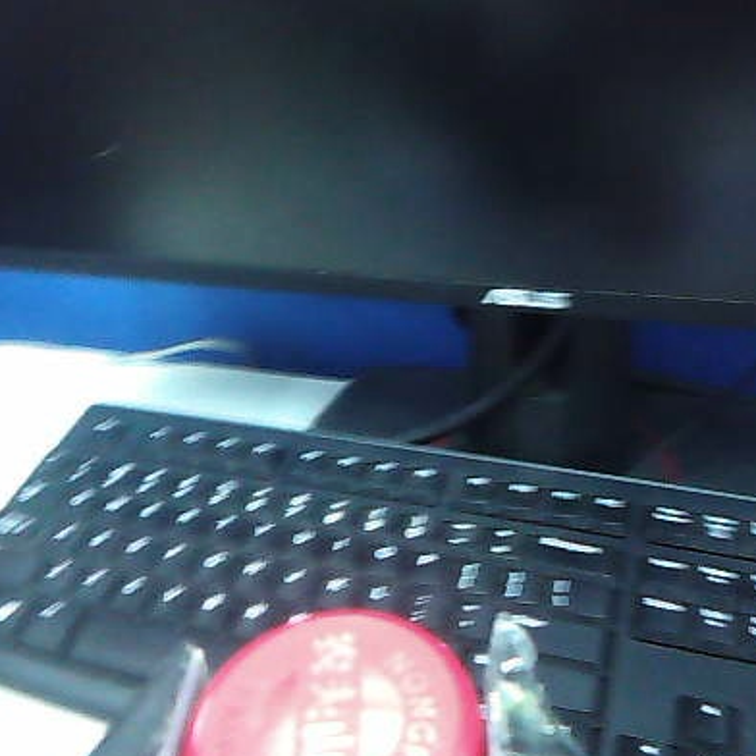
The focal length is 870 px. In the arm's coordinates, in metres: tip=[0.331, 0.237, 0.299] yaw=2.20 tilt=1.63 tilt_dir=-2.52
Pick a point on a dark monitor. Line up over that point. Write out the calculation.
Dark monitor: at (415, 72)
Where the gripper would land: (343, 658)
Error right in the image ~ 0.003 m
Error up in the image ~ 0.233 m
Image right, in the arm's axes = (cos(yaw), sin(yaw)) = (cos(2.20), sin(2.20)) = (-0.589, 0.808)
Image up, in the arm's axes = (-sin(yaw), cos(yaw)) = (-0.808, -0.589)
Move = error right * image right + error up * image up = 0.003 * (-0.589, 0.808) + 0.233 * (-0.808, -0.589) = (-0.190, -0.135) m
Target = tip + move = (0.331, 0.237) + (-0.190, -0.135) = (0.141, 0.102) m
Length of the move = sqrt((-0.190)**2 + (-0.135)**2) = 0.233 m
Lined up before moving (within 0.02 m)? 0.233 >= 0.02, so no
